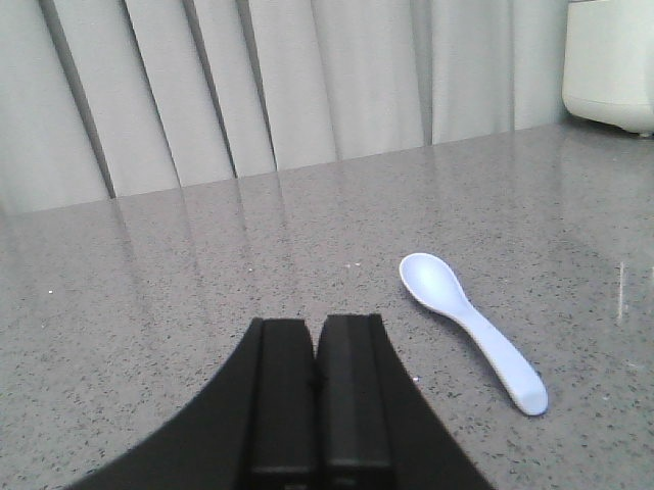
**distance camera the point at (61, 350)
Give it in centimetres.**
Approximately 37.4cm

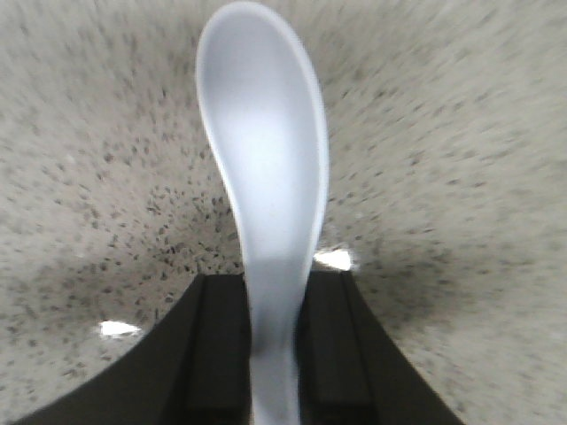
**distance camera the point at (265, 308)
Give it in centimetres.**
Approximately 10.8cm

